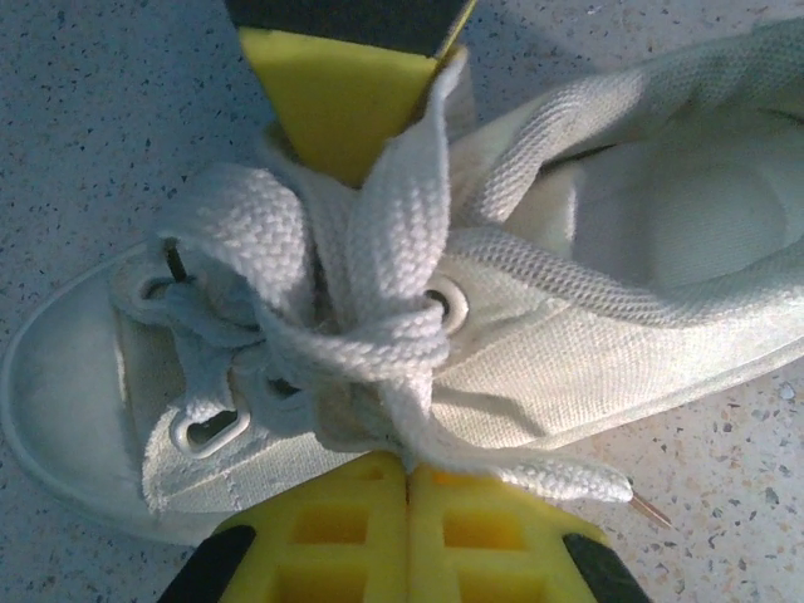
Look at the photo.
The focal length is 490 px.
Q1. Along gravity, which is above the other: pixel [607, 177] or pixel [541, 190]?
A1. pixel [541, 190]

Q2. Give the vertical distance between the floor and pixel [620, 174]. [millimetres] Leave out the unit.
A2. 34

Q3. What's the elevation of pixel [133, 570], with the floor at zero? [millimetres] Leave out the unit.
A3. 0

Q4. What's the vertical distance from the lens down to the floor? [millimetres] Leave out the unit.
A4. 163

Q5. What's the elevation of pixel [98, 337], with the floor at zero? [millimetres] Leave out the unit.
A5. 52

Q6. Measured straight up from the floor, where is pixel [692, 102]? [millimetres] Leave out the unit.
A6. 67

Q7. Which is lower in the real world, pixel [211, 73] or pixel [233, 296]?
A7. pixel [211, 73]

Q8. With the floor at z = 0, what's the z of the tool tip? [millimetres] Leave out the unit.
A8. 66

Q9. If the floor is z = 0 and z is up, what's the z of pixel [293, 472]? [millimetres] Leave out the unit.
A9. 45

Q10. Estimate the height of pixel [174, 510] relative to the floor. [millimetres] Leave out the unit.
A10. 43

